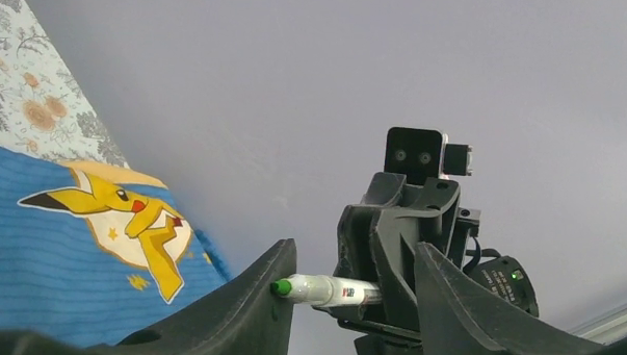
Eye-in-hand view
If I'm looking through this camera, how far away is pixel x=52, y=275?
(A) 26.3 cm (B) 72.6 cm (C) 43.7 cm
(C) 43.7 cm
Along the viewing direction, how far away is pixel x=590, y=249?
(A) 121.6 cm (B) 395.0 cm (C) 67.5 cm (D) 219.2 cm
(C) 67.5 cm
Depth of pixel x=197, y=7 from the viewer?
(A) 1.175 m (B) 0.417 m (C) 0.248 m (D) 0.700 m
(D) 0.700 m
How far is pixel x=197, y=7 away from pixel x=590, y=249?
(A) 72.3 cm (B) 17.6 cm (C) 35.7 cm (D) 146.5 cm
(A) 72.3 cm
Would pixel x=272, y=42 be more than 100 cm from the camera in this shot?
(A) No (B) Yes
(A) No
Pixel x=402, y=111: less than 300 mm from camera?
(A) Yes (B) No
(B) No
